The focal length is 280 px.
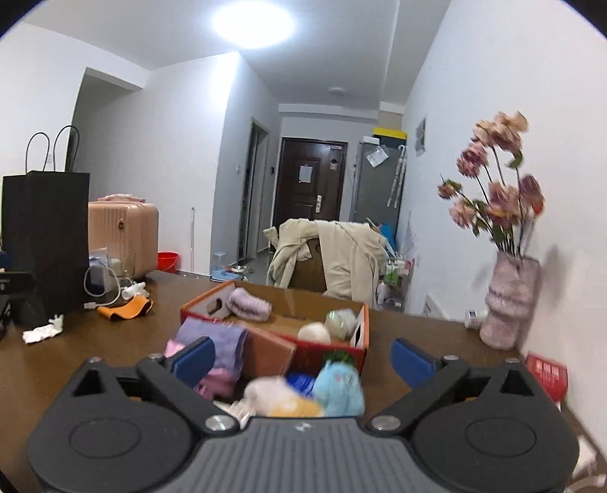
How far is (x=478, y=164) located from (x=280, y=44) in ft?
9.32

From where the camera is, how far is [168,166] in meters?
2.80

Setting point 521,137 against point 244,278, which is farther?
point 244,278

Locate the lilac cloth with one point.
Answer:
[216, 341]

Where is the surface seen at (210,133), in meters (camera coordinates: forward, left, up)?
(2.648, 1.022, 1.517)

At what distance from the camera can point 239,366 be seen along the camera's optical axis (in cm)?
37.9

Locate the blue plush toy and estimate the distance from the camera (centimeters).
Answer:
[340,387], 33.2 centimeters

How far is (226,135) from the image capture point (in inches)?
108.89

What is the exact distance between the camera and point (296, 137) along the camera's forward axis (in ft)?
15.08

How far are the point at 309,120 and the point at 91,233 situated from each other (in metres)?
4.67

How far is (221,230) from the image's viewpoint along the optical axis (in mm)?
3163

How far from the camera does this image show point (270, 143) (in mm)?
4248

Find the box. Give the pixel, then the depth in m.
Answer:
(330, 349), 0.418 m

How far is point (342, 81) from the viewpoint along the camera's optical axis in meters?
3.08

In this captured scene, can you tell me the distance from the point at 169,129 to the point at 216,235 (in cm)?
141.6

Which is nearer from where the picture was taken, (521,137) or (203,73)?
(521,137)

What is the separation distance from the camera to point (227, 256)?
3464 millimetres

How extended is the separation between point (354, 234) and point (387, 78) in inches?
96.62

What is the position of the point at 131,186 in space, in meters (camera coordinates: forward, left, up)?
(2.923, 2.168, 1.107)

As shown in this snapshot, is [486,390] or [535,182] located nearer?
[486,390]
